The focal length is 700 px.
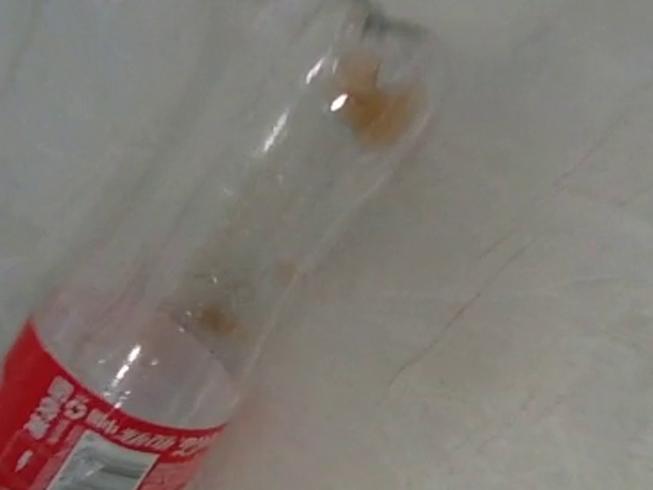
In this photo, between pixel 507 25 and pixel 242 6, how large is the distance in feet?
0.283

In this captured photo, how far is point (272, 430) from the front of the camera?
22.1cm

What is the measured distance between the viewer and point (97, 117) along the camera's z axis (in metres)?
0.251

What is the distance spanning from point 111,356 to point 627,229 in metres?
0.136

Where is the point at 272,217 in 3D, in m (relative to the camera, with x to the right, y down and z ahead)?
(-0.016, -0.009, 0.224)

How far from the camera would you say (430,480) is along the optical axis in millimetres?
201

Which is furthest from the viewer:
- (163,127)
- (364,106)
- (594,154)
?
(163,127)

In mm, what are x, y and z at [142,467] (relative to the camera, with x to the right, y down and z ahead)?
(-46, 56, 180)

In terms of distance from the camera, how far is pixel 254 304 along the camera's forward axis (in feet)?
0.736

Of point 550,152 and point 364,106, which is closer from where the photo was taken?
point 550,152

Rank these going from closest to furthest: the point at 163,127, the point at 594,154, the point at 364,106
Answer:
1. the point at 594,154
2. the point at 364,106
3. the point at 163,127

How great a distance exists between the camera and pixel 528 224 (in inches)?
7.61

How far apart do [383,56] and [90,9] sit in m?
0.111

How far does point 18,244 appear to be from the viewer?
10.32 inches

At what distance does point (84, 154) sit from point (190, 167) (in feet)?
0.141

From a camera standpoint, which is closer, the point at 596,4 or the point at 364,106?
the point at 596,4

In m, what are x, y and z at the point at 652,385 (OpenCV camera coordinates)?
(0.087, 0.037, 0.179)

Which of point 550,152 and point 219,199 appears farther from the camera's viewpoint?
point 219,199

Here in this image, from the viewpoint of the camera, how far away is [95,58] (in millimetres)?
252

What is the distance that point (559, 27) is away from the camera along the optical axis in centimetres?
19.2

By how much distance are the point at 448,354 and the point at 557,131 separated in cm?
7.0

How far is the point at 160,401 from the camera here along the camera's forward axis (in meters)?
0.175

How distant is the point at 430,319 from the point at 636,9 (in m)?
0.102
